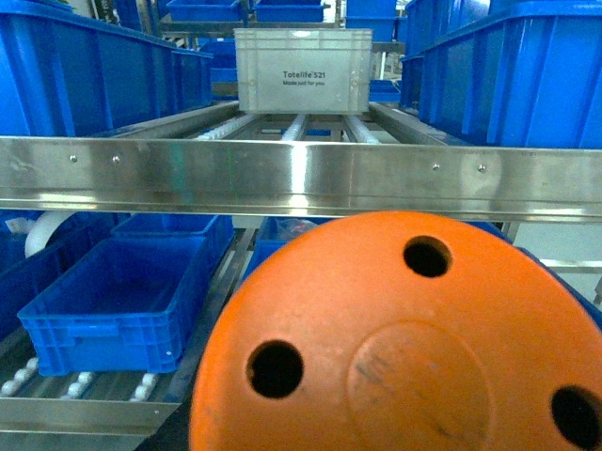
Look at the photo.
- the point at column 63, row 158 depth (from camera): 475mm
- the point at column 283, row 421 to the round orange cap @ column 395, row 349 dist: 23mm
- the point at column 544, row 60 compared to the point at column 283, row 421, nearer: The point at column 283, row 421
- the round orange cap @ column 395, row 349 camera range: 69mm
